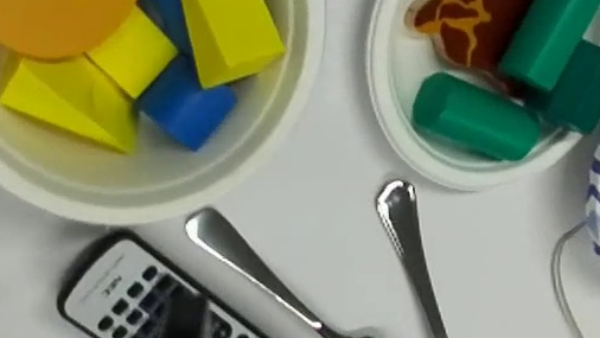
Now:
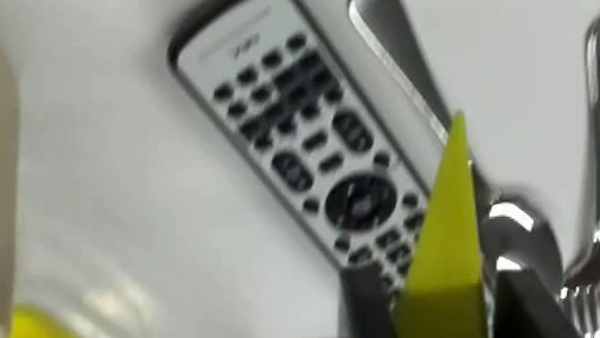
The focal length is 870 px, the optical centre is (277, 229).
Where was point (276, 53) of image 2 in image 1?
[137, 285]
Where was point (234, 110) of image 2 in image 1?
[117, 333]
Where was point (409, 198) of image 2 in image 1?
out of view
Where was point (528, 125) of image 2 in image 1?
[356, 281]
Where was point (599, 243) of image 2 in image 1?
out of view
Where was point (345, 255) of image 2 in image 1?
out of view
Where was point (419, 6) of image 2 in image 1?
[240, 221]
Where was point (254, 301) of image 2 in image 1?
out of view
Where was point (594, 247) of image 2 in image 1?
out of view
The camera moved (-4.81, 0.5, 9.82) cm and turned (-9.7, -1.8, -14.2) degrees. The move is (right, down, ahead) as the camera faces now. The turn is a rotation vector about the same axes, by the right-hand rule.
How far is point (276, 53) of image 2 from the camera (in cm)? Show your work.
In image 1: (137, 285)
Lens distortion: small
Without the rotation = (137, 285) rotated by (9.7, 1.8, 14.2) degrees = (173, 106)
Parallax in x = 173 - 276 = -103 px
Pixels from centre = 173 - 277 = -104 px
Depth = (focal length * move right - pixels from centre * move ahead) / parallax = (870 * (-4.81) - (-104) * 9.82) / (-103) = (-4184.7 - (-1021.28)) / (-103) = -3163.42 / (-103) = 30.7 cm
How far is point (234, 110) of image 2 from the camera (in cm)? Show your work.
In image 1: (117, 333)
Lens distortion: small
Without the rotation = (117, 333) rotated by (9.7, 1.8, 14.2) degrees = (143, 148)
Parallax in x = 143 - 234 = -91 px
Pixels from centre = 143 - 277 = -134 px
Depth = (focal length * move right - pixels from centre * move ahead) / parallax = (870 * (-4.81) - (-134) * 9.82) / (-91) = (-4184.7 - (-1315.88)) / (-91) = -2868.82 / (-91) = 31.5 cm
